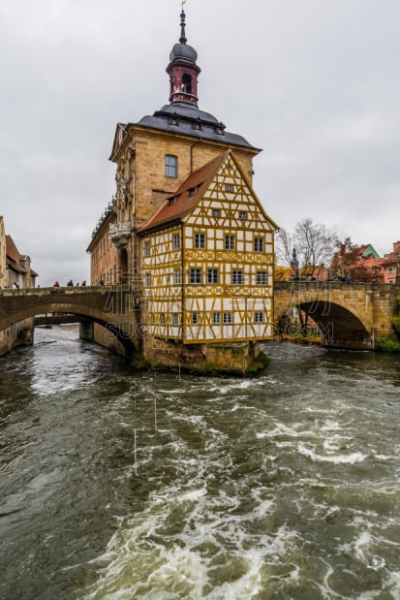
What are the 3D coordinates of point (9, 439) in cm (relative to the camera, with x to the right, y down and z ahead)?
(-525, 385, 1106)

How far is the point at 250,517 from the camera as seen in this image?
22.3ft

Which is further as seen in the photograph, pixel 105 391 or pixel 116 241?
pixel 116 241

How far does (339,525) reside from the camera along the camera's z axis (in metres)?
6.40

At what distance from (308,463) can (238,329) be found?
1027 cm

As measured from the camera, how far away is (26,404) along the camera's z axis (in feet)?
47.9

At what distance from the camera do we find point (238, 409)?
13.1 meters

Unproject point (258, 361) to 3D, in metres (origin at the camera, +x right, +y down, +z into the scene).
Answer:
(3.18, 3.31, 21.19)

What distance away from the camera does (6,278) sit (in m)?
32.3

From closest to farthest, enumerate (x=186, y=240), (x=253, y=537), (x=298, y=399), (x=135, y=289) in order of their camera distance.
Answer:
1. (x=253, y=537)
2. (x=298, y=399)
3. (x=186, y=240)
4. (x=135, y=289)

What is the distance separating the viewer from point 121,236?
23.4m

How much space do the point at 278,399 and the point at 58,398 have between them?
847 cm

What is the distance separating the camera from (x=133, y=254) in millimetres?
22868

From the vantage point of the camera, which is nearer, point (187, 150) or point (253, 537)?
point (253, 537)

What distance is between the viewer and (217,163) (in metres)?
18.7

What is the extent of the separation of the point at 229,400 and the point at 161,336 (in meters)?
6.60

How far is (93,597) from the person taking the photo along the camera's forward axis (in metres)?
5.08

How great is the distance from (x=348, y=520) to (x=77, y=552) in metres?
4.43

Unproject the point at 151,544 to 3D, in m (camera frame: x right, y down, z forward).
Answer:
(-0.75, 3.82, 6.14)

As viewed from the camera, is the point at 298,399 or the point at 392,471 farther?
the point at 298,399

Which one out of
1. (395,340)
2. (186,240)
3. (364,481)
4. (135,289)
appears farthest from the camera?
(395,340)

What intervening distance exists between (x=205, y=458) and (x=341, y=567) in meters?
4.35

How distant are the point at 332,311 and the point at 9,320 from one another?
21.5 meters
